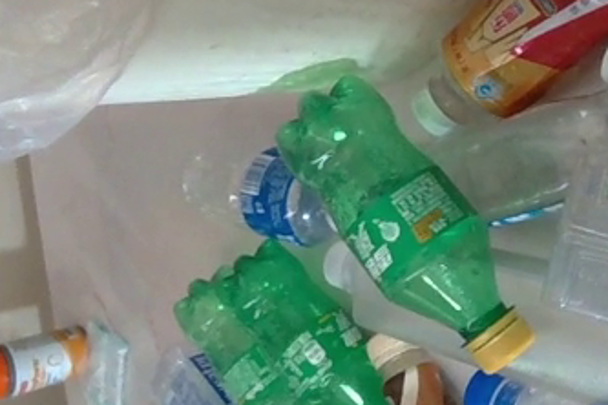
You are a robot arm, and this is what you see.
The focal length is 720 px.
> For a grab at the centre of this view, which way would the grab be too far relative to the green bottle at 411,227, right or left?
Left.
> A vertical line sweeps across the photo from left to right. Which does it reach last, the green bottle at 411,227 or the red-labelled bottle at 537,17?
The red-labelled bottle.
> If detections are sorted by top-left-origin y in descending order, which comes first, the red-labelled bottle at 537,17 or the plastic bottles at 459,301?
The plastic bottles.
